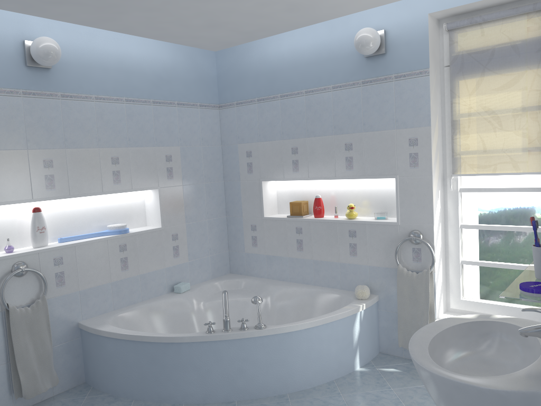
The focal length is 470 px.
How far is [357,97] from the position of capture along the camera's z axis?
3.46 meters

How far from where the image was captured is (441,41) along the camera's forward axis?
3239 millimetres

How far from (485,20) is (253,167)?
211cm

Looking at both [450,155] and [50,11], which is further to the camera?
[450,155]

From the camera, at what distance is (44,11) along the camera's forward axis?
2.61 m

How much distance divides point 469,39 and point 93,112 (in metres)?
2.64

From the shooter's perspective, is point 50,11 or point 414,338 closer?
point 414,338

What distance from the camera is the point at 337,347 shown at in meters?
3.18

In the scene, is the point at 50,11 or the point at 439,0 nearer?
the point at 50,11

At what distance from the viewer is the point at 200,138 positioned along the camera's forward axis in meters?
4.18

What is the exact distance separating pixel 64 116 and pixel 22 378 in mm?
1720

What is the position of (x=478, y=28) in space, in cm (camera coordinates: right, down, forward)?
(135, -114, 305)

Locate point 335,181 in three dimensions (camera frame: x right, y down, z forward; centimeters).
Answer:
(54, -18, 387)

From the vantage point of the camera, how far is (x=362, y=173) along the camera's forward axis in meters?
3.50

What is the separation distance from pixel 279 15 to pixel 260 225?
188 cm

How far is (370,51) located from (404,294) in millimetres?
1703

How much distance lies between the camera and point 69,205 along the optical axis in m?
3.45

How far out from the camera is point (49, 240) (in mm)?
3342

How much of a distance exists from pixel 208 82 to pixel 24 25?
161 centimetres

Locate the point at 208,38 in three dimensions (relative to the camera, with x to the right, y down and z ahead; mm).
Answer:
(-443, -1181, 3372)

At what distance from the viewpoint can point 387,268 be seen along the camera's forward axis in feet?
11.3

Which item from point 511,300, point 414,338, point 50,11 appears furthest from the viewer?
point 511,300

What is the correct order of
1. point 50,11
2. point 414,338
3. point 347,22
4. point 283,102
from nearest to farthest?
point 414,338 < point 50,11 < point 347,22 < point 283,102
